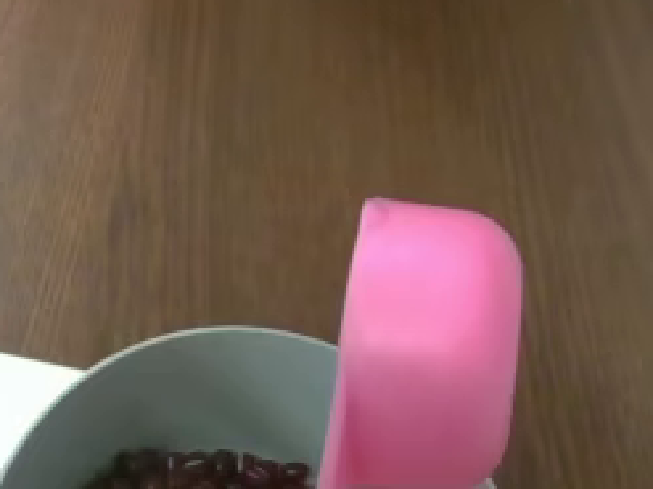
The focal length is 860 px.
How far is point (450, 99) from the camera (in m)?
0.45
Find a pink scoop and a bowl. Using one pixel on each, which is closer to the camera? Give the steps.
Pink scoop: pixel (426, 379), depth ≈ 10.8 cm
Bowl: pixel (220, 387), depth ≈ 22.1 cm
Comparison: 10.8 < 22.1
Closer to the camera: pink scoop
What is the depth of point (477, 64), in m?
0.48
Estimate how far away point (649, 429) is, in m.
0.36
